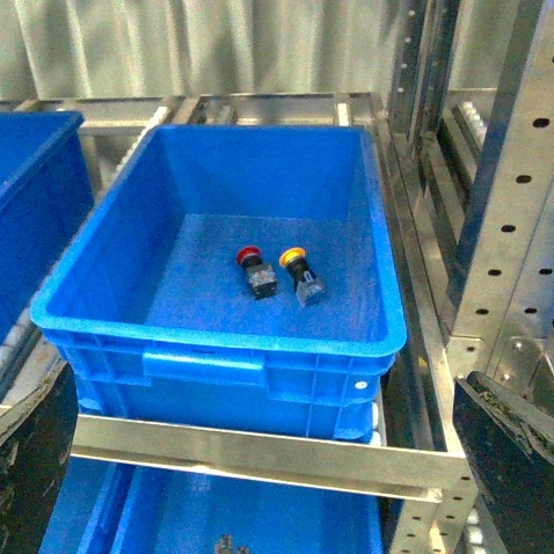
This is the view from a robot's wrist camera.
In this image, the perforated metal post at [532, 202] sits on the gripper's right.
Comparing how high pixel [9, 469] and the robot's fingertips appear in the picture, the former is lower.
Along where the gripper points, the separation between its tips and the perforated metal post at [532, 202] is 271 millimetres.
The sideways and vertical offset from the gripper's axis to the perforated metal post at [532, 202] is 234 millimetres right and 56 millimetres down.
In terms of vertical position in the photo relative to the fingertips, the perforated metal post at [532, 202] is further up.
